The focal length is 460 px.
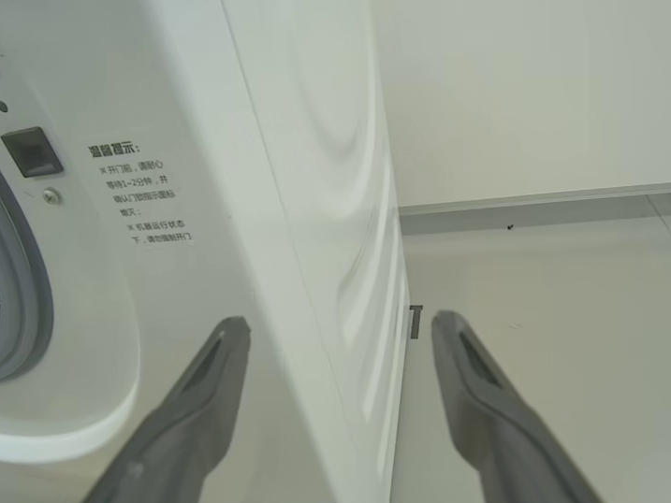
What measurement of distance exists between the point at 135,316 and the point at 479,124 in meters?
0.614

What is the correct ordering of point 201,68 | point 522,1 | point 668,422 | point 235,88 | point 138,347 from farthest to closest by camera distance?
point 522,1, point 668,422, point 138,347, point 235,88, point 201,68

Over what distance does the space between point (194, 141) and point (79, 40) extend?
0.163 ft

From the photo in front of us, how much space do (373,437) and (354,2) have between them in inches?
15.33

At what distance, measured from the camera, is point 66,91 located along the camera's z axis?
0.562 ft

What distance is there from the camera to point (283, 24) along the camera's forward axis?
24.8 centimetres

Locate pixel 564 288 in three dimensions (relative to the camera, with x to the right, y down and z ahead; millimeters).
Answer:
(338, 55, 679)

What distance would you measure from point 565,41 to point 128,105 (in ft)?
2.113

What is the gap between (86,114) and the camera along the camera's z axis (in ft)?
0.575

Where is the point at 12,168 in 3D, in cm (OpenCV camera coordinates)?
(-15.6, -4.0, 22.2)

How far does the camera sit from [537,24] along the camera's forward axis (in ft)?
2.039

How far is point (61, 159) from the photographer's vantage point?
21.2cm

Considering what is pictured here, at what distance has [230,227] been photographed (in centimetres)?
19.3

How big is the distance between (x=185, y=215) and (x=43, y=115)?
7.8cm

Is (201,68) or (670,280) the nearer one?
(201,68)

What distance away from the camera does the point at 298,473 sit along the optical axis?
29.3 cm

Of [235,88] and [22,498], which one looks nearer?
[235,88]

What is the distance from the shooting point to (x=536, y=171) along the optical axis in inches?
28.94

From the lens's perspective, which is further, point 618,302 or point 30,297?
point 618,302

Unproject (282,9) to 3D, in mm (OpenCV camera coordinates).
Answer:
(-29, -127, 246)

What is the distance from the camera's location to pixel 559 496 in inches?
2.37

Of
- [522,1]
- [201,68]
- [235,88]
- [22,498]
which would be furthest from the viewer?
[522,1]

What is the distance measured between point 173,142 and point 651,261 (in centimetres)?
74.1
